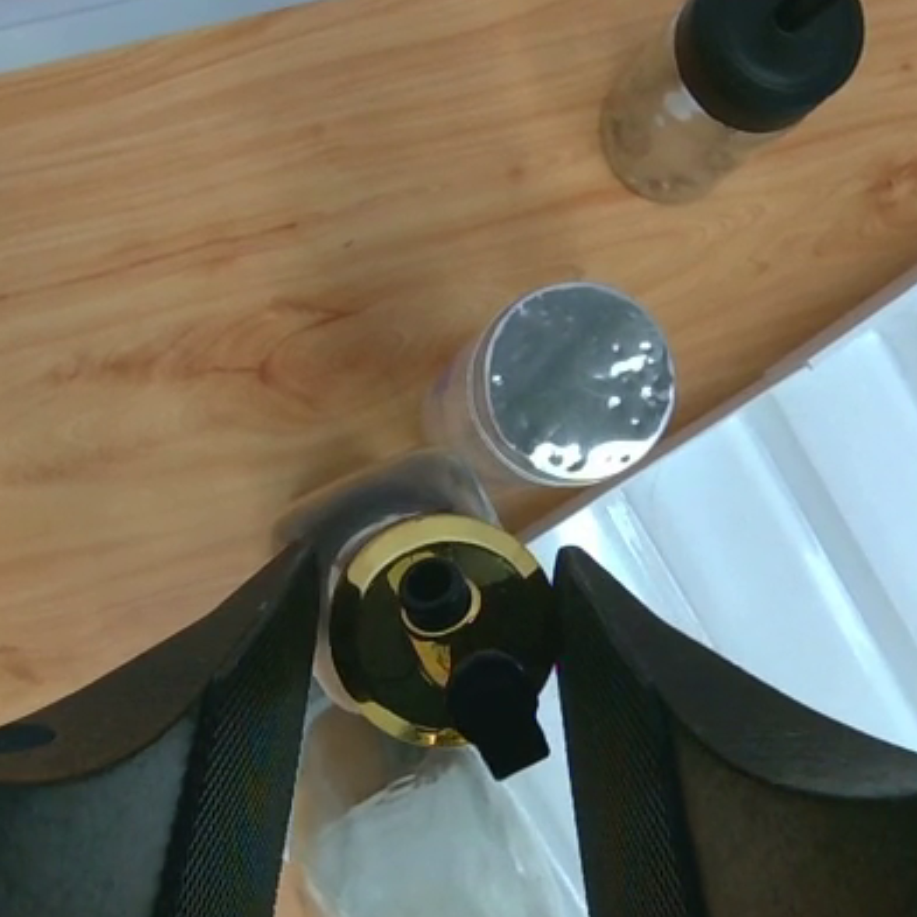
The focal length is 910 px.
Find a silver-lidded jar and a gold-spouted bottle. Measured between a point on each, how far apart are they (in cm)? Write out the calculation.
Silver-lidded jar: at (577, 383), depth ≈ 25.7 cm
Gold-spouted bottle: at (437, 628), depth ≈ 13.3 cm
Difference across the image ≈ 5.8 cm
Depth difference = 25.7 - 13.3 = 12.4 cm
Distance = sqrt(difference across the image^2 + depth difference^2) = sqrt(5.8^2 + 12.4^2) = 13.7 cm
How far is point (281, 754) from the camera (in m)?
0.111
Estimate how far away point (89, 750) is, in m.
0.068
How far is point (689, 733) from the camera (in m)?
0.073
